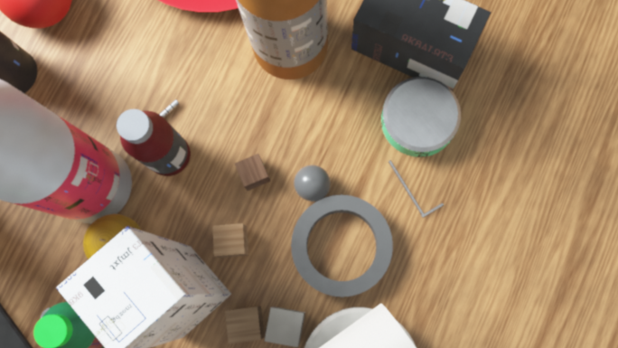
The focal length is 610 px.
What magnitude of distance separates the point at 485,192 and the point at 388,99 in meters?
0.15

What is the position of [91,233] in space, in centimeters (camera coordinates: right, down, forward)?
(-22.2, 6.1, 63.5)

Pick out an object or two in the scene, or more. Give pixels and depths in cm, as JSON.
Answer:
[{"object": "ball", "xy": [312, 183], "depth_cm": 64.9}, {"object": "hex key", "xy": [411, 195], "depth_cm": 67.8}]

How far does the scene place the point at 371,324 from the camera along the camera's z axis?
50.7 centimetres

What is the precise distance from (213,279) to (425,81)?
31.1 centimetres

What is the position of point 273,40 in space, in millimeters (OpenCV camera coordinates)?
(-35, -131, 605)

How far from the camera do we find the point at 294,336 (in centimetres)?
62.4

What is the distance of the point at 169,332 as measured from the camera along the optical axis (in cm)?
55.6

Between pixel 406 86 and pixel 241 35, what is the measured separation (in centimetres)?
20.4

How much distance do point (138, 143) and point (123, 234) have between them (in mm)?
139

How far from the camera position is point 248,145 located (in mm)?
700

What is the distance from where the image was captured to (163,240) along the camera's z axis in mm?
558

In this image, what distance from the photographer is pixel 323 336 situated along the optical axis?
62.3 cm

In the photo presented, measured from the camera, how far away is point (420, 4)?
0.64m

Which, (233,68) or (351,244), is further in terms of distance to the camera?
(233,68)

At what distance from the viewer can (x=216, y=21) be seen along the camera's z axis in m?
0.73
